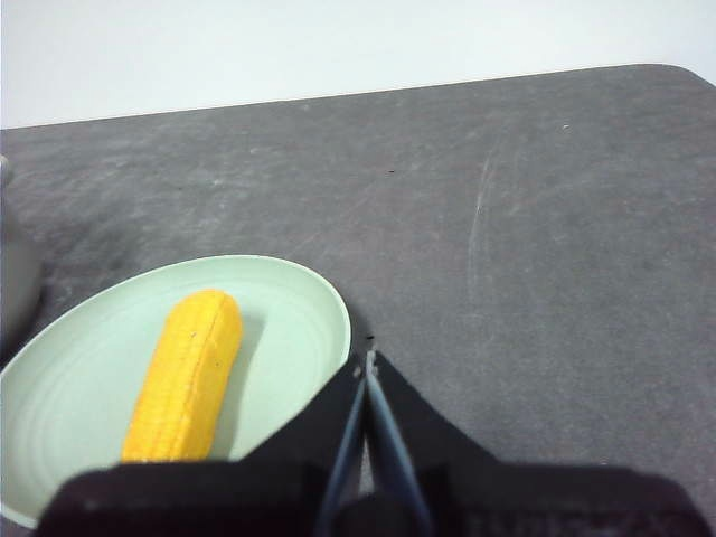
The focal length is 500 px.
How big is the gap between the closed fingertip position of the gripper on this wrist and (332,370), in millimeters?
147

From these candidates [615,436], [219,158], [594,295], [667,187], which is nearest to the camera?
[615,436]

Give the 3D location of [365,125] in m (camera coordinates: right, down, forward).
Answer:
(-0.002, -0.178, 0.634)

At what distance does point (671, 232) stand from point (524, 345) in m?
0.162

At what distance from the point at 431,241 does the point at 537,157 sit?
17.8 cm

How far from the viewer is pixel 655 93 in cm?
59.9

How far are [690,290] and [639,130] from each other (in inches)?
10.56

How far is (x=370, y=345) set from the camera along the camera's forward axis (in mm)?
308

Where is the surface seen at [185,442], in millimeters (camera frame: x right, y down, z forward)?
(-81, 78, 225)

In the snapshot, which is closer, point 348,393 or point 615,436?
point 348,393

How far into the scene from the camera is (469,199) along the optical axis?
0.441 m

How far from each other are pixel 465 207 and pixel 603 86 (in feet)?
1.147

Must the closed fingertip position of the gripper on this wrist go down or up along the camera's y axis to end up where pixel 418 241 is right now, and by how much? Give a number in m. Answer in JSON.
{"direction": "up", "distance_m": 0.046}

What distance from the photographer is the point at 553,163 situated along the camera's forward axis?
0.477 meters

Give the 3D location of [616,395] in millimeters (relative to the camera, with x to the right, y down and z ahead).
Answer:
(126, 65, 255)

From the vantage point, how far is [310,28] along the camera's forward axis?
0.708 meters

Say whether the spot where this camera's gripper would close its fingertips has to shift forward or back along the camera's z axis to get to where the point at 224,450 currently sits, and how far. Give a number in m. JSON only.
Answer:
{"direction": "forward", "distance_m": 0.120}

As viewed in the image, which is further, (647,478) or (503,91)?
(503,91)

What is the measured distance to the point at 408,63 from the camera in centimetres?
72.6

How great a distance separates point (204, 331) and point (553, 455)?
187 mm

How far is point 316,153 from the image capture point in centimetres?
57.5

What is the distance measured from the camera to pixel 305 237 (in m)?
0.424

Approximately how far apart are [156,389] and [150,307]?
12.0 cm

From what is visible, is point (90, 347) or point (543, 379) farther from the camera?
point (90, 347)

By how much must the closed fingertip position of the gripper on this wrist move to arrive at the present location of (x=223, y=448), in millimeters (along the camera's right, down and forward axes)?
(-72, 65, 121)

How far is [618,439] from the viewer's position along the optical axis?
23.6 cm

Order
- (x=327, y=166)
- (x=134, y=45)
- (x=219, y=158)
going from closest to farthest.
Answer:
(x=327, y=166) → (x=219, y=158) → (x=134, y=45)
